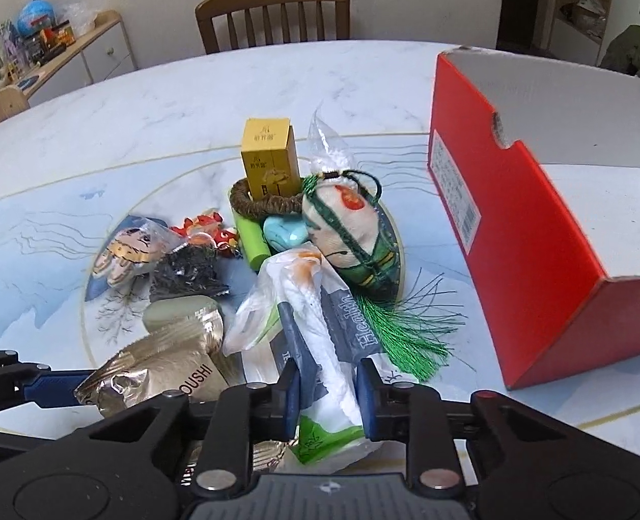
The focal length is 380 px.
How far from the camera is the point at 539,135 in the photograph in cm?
29.2

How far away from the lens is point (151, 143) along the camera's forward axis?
39.3cm

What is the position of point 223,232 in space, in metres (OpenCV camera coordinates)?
(-0.071, -0.020, 0.274)

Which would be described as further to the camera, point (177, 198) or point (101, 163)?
point (101, 163)

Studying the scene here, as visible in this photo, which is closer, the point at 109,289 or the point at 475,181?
the point at 475,181

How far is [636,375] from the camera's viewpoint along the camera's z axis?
0.593ft

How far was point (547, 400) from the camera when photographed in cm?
18.4

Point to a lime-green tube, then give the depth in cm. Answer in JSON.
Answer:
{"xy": [251, 243], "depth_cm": 25.8}

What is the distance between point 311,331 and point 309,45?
0.545 m

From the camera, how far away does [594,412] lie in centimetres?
17.3

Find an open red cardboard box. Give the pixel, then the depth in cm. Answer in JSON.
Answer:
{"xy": [536, 263], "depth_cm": 15.5}

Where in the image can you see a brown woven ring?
[256, 204]

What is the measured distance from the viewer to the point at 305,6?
972mm

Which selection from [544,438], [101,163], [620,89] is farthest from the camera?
[101,163]

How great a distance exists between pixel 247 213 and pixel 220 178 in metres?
0.086

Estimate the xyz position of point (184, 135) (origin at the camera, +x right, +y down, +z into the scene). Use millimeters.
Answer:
(-152, -140, 393)

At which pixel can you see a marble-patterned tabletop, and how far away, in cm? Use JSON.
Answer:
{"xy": [139, 105], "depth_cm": 46.8}

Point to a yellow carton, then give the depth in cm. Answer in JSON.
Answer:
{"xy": [269, 161], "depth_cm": 24.2}

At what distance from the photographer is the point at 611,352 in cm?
17.0

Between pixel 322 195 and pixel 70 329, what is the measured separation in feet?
0.699

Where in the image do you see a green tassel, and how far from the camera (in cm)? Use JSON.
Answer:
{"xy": [404, 334], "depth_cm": 22.1}

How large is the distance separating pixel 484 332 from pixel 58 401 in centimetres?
24.7

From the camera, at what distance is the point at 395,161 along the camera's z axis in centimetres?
32.9
